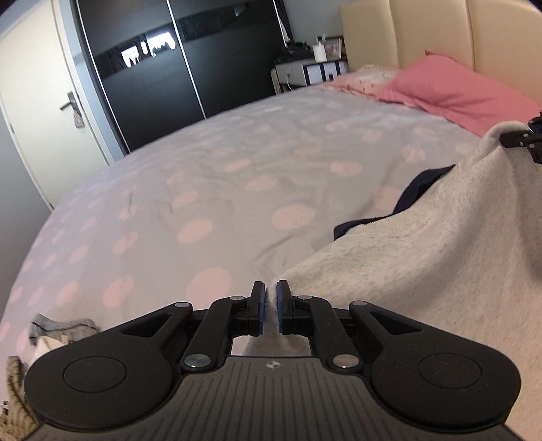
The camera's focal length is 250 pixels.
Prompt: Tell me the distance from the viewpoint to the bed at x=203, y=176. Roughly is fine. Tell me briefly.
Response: Approximately 25 inches.

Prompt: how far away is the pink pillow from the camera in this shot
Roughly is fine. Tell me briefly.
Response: It's 24 inches away.

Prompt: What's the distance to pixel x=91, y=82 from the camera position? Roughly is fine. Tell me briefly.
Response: It's 54 inches away.

